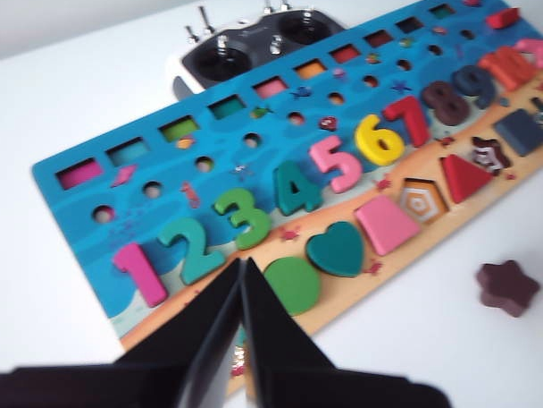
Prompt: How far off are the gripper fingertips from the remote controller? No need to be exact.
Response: Around 11 in, I'd say.

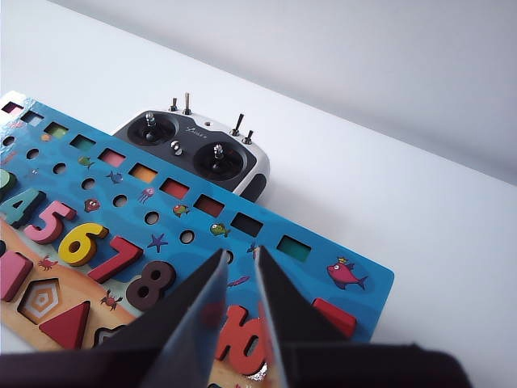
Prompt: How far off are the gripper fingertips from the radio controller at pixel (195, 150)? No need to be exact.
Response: Around 10 in, I'd say.

